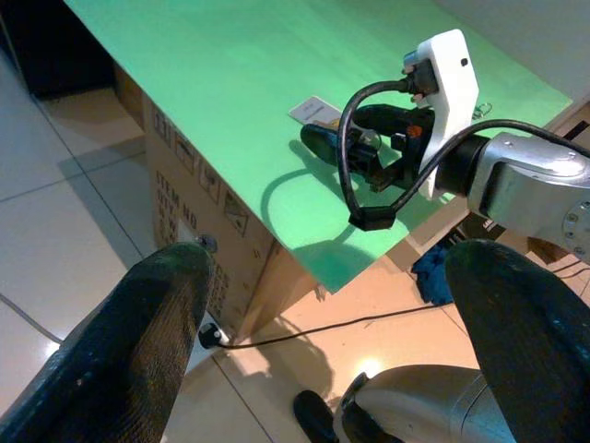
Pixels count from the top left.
Operator: In terms of distance from the camera, by what margin does the point at x=211, y=223 exceed the point at x=488, y=308?
Options: 31.4 cm | 76.3 cm | 48.9 cm
Robot: 48.9 cm
Operator: Work out how far the point at x=195, y=60 is from the camera's viewpoint.
Options: 38.5 cm | 94.1 cm | 147.0 cm | 60.2 cm
Robot: 38.5 cm
Operator: Let me know the depth of the point at x=280, y=121.
Options: 267.4 cm | 137.0 cm | 35.9 cm | 70.2 cm
Robot: 35.9 cm
